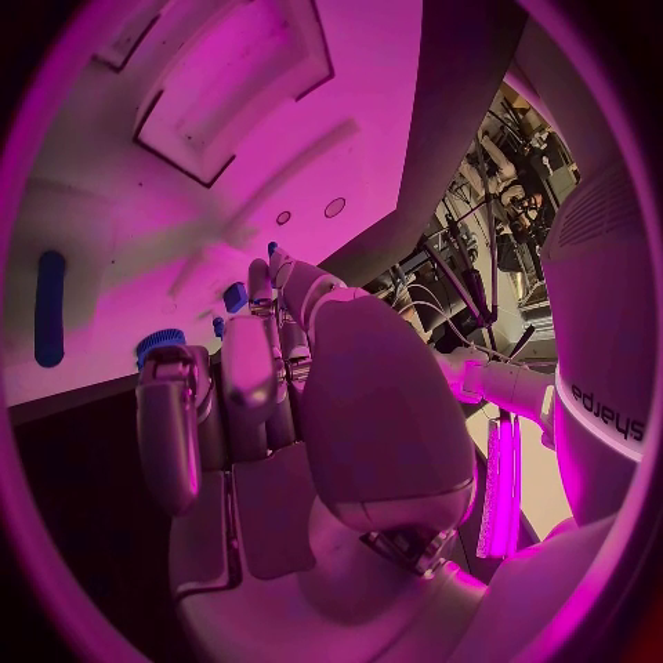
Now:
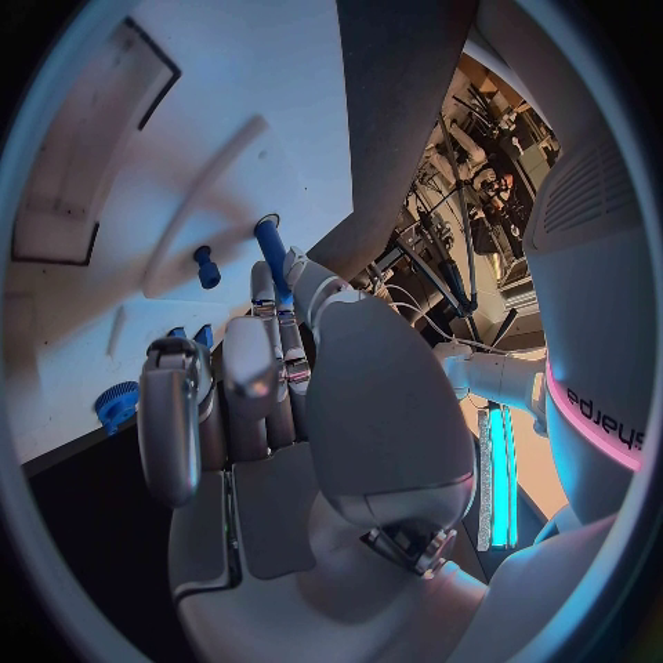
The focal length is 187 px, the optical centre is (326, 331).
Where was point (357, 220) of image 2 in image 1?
[395, 218]
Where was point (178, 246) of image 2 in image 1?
[269, 205]
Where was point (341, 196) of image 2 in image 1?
[390, 194]
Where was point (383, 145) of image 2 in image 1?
[429, 156]
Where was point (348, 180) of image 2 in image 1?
[398, 181]
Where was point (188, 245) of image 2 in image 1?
[276, 206]
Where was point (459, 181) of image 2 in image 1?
[488, 194]
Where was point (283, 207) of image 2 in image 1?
[349, 195]
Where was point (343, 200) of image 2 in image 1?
[390, 198]
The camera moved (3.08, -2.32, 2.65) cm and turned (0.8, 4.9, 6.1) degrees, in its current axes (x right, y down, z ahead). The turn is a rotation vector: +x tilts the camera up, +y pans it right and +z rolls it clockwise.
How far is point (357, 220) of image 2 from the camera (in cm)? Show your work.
Same point in image 1: (395, 218)
Lens distortion: too large to triangulate
Estimated depth ≈ 26.8 cm
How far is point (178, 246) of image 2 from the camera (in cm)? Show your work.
Same point in image 1: (269, 205)
Lens distortion: too large to triangulate
Estimated depth ≈ 8.6 cm
